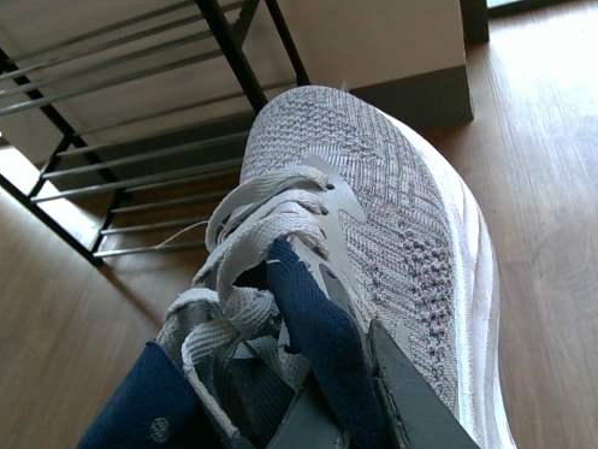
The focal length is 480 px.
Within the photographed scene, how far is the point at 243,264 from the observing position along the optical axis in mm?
98

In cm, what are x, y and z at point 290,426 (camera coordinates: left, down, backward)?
(0.1, 2.8, -6.7)

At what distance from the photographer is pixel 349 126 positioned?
0.172m

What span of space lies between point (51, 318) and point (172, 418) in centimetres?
97.7

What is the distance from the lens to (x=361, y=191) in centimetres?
14.5

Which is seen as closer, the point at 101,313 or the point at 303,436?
the point at 303,436

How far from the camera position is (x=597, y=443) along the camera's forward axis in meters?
0.490

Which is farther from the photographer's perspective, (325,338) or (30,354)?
(30,354)

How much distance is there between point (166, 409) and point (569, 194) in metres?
0.741

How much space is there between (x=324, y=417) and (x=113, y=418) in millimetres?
55

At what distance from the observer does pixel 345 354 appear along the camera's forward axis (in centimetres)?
7.3

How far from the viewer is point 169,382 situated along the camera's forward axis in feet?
0.340

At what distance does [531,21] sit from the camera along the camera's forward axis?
103.2cm

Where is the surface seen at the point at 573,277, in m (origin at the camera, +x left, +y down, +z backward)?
(-0.363, 0.070, -0.615)

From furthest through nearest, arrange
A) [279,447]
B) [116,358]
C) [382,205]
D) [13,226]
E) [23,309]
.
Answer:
[13,226] → [23,309] → [116,358] → [382,205] → [279,447]

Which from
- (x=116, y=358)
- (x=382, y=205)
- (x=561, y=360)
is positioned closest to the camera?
(x=382, y=205)

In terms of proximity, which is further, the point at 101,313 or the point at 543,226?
the point at 101,313

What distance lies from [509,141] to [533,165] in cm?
7.2

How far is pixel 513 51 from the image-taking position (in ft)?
3.214

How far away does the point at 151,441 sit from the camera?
10.0 cm

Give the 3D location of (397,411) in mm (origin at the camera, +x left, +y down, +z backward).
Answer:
(-15, 28, -70)

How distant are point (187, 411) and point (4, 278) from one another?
4.014 feet

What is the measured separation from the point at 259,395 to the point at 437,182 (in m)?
0.091
